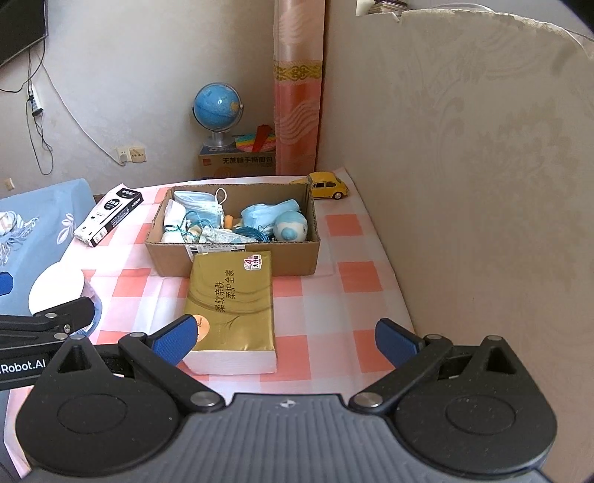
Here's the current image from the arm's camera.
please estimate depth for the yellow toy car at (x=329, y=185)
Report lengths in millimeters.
498 mm.

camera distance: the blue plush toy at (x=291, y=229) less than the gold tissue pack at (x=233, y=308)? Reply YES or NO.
NO.

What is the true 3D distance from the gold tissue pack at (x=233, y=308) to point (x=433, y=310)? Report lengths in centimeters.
22.5 cm.

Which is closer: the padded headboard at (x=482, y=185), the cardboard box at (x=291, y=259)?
The padded headboard.

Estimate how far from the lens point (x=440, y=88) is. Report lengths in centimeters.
23.0 cm.

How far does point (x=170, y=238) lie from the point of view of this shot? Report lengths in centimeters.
35.7 cm.

